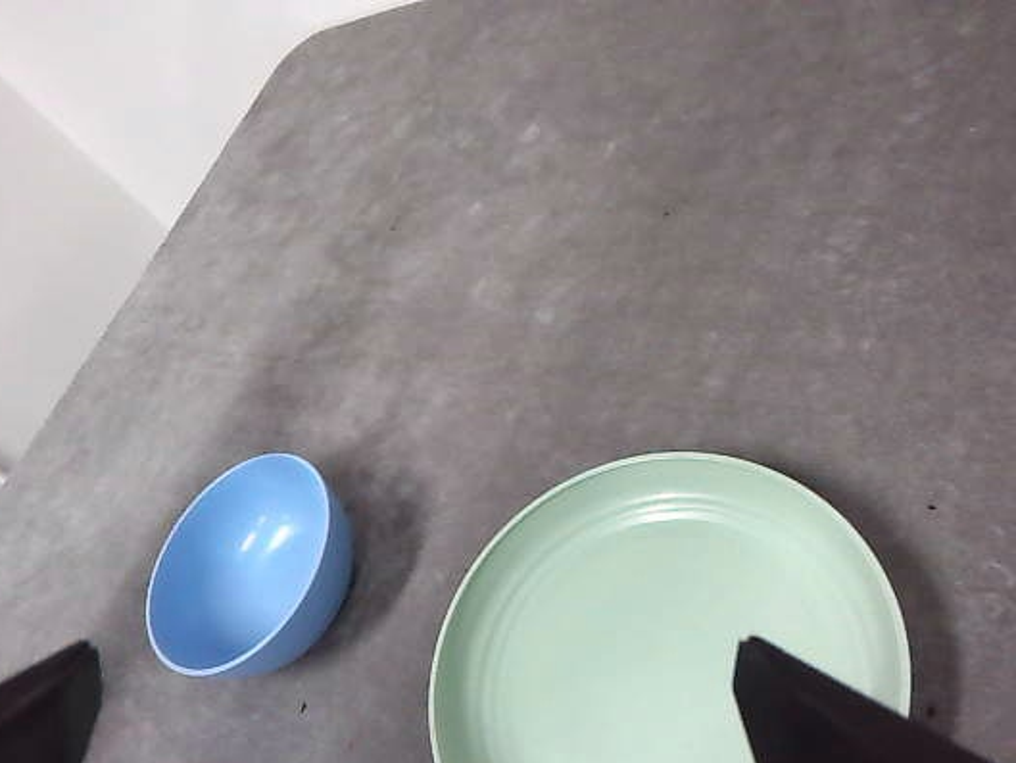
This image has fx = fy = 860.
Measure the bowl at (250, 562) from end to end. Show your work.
Real size ~ 12.9 cm
Opposite edges: (202, 675), (308, 462)
Apparent size = sqrt((308 - 202)**2 + (675 - 462)**2) = 238 px
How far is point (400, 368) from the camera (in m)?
0.579
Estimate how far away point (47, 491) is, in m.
0.764
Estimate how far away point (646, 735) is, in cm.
36.1
